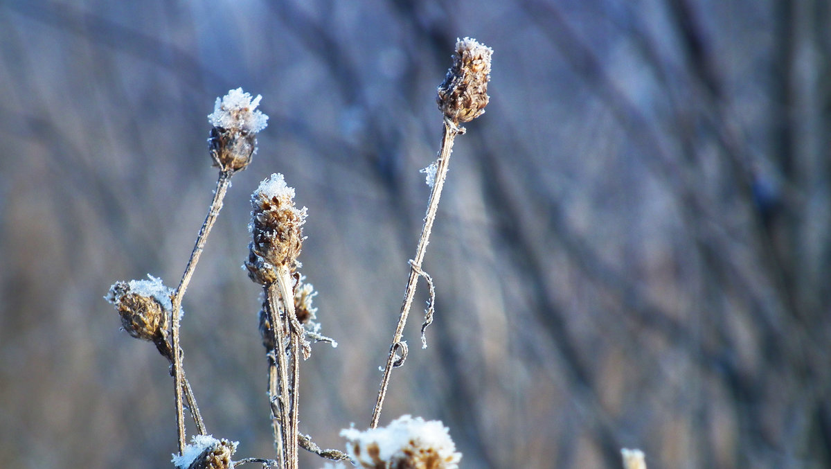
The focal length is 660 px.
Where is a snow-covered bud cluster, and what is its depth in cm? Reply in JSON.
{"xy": [275, 223], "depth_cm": 10.5}
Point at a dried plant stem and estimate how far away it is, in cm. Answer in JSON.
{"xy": [417, 264], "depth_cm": 11.0}
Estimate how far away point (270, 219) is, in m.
0.105
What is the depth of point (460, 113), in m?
0.119
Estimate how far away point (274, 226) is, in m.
0.105
